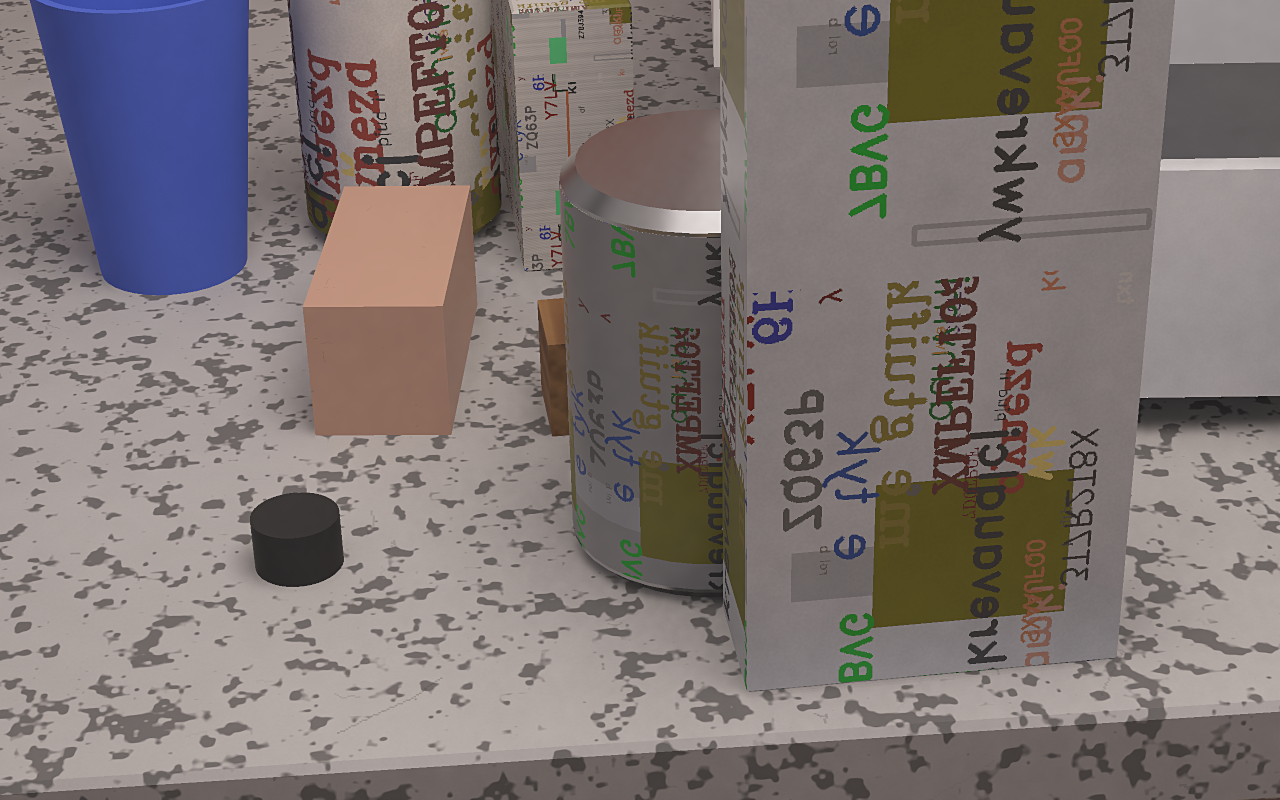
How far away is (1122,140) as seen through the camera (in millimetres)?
527

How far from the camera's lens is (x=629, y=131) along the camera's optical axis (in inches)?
24.29

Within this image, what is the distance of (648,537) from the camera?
2.016 ft

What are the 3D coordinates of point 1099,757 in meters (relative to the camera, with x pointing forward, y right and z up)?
(0.580, 0.112, -0.087)

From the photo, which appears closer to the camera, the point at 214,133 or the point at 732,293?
the point at 732,293

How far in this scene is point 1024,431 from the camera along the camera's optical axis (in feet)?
1.836

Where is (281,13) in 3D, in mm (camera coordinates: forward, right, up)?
(1037, -156, 168)

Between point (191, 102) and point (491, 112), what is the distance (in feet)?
0.349

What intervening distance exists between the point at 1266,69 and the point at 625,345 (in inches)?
16.28

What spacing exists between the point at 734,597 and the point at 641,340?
0.068 meters

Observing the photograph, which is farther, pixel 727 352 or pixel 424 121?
pixel 424 121

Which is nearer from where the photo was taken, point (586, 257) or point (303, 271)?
point (586, 257)

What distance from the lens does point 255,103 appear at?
943 mm

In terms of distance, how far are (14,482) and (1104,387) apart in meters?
0.316

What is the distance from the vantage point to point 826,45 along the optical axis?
0.508m

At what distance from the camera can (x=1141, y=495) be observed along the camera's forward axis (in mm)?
664

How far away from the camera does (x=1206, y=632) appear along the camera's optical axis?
60.4 cm
